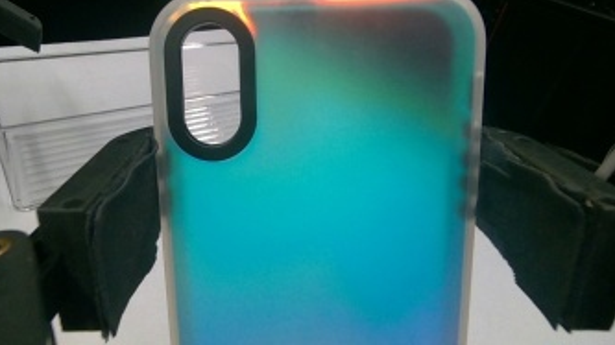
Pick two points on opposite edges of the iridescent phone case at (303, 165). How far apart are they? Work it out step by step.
Physical span ≈ 6.3 cm
Edge pixels: (159, 165), (475, 165)
Span in the image = 475 − 159 = 316 px
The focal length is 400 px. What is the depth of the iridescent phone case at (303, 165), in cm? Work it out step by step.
Depth = focal length × physical span ÷ span in the image = 400 × 6.3 ÷ 316 = 8.0 cm
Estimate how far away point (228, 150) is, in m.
0.080
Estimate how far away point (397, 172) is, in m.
0.080
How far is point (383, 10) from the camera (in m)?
0.075
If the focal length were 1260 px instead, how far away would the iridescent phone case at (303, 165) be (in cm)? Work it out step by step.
Depth = focal length × physical span ÷ span in the image = 1260 × 6.3 ÷ 316 = 25.1 cm
